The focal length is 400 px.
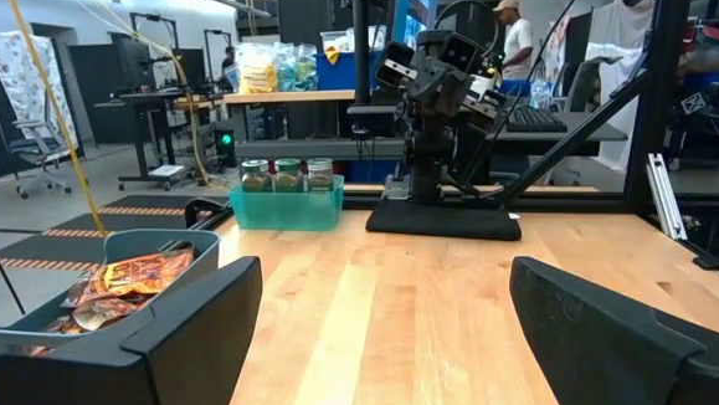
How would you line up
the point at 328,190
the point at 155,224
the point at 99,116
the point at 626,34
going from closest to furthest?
1. the point at 328,190
2. the point at 155,224
3. the point at 626,34
4. the point at 99,116

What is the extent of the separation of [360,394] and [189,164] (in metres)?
5.028

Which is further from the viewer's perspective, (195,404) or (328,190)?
(328,190)

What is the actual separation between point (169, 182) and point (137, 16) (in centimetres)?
206.8

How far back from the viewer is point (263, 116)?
111.60 inches

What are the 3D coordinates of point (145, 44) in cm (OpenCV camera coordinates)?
(-240.0, -177.7, 444.9)

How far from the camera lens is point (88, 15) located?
550.3 centimetres

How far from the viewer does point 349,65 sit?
7.993 feet

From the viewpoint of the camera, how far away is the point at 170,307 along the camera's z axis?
0.074 meters

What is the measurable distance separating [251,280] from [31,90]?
6.580 metres

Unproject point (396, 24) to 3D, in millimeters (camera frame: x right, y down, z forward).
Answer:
(123, -593, 1352)

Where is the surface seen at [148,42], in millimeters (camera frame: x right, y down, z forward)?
(-2290, -1729, 4296)

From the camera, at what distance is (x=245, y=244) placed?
631 millimetres

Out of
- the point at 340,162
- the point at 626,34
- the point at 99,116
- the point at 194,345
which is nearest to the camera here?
the point at 194,345

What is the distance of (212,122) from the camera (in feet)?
17.077

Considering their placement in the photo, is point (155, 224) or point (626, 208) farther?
point (155, 224)

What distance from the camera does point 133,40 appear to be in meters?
4.337

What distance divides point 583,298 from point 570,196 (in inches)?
30.43

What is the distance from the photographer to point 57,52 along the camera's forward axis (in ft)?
17.745

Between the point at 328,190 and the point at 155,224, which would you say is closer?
the point at 328,190

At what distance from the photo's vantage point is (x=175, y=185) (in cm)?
442.0

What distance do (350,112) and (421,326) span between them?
1029 mm

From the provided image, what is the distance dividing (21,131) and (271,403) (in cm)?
621.1
